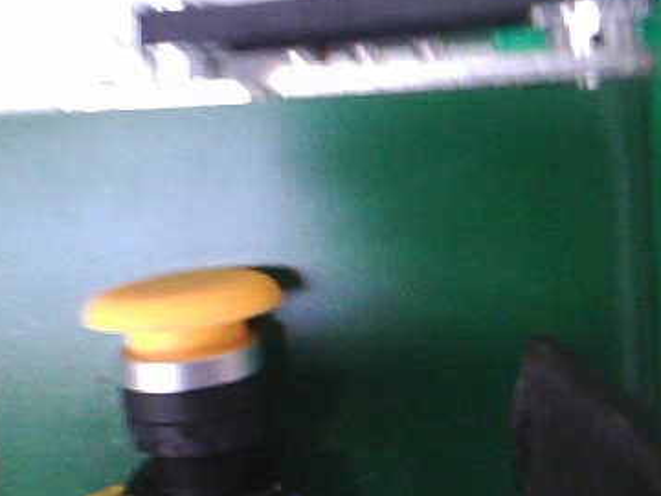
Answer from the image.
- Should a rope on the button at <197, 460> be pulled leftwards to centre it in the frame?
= no
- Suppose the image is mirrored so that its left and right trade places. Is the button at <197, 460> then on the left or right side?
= right
